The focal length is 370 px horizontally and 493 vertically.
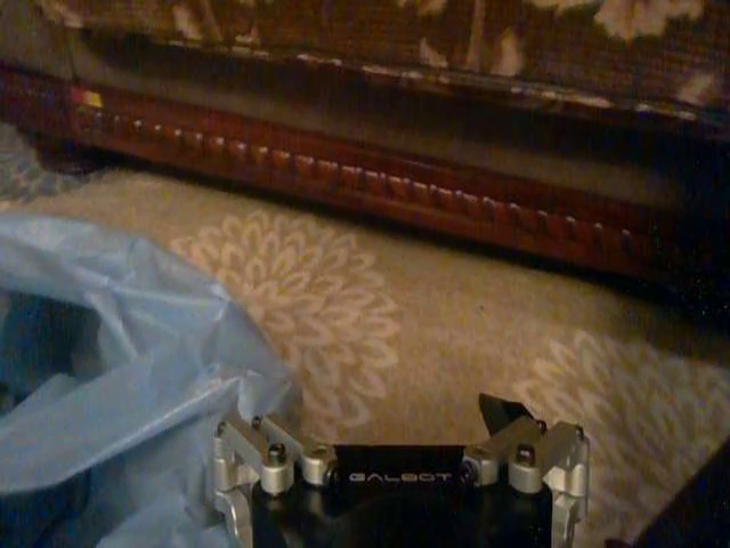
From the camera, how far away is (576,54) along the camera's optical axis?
38.1cm

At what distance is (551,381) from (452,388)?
15.0cm

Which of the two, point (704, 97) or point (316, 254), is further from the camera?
point (316, 254)

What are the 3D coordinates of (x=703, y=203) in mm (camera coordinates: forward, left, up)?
(509, -464, 80)

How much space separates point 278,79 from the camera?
22.37 inches

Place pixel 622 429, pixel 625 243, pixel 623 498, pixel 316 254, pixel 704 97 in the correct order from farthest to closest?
pixel 316 254 → pixel 625 243 → pixel 622 429 → pixel 623 498 → pixel 704 97

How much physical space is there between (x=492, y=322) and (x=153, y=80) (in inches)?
25.21

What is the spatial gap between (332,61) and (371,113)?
121mm

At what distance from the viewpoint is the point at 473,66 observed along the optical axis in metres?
0.41

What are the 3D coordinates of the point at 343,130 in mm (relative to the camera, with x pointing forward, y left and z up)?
(584, 39, 177)

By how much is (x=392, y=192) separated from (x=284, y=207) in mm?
264

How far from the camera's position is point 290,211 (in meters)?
0.75

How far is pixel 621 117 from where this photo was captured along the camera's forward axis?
16.26 inches

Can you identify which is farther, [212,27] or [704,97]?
[212,27]

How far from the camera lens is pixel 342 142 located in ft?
1.93

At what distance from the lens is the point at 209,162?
0.65m

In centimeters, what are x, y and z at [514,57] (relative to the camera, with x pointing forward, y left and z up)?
(39.5, -15.7, 17.9)

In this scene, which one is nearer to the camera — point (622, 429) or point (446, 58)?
point (446, 58)

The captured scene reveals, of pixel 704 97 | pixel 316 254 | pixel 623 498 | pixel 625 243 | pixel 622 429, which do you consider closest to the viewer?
pixel 704 97

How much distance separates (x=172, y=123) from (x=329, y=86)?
0.967ft

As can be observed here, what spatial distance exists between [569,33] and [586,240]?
26.5cm

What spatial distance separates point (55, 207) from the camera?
2.332ft

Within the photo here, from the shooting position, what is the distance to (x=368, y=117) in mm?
563
